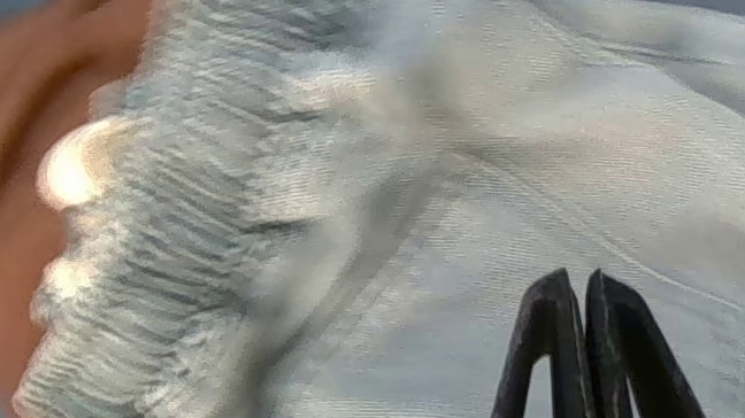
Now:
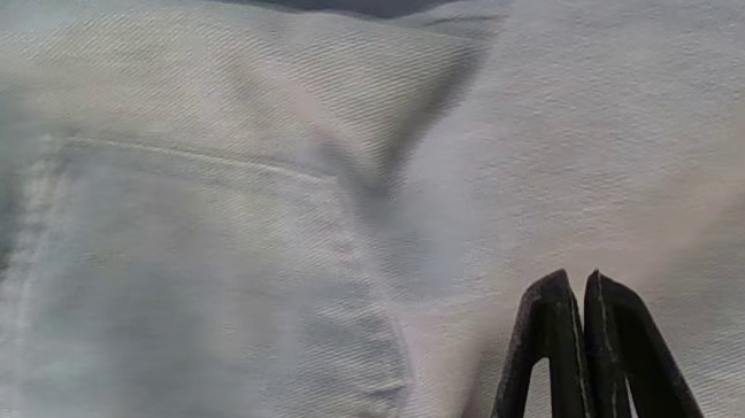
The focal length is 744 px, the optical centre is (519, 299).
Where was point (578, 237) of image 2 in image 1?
out of view
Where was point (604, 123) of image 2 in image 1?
out of view
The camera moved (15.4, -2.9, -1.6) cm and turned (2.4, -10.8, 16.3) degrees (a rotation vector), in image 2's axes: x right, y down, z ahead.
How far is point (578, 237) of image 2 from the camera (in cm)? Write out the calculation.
Match in image 1: out of view, so can't triangulate
Estimated depth ≈ 19.7 cm
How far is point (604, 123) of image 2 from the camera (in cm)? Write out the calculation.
Match in image 1: out of view, so can't triangulate
Estimated depth ≈ 18.9 cm
